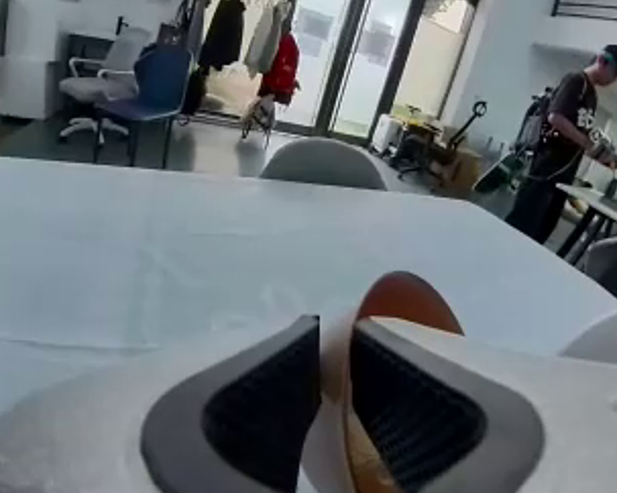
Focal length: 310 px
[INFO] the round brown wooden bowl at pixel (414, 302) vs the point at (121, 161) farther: The point at (121, 161)
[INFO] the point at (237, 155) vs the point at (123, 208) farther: The point at (237, 155)
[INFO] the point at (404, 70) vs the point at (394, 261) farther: The point at (404, 70)
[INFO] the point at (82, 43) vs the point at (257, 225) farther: The point at (82, 43)
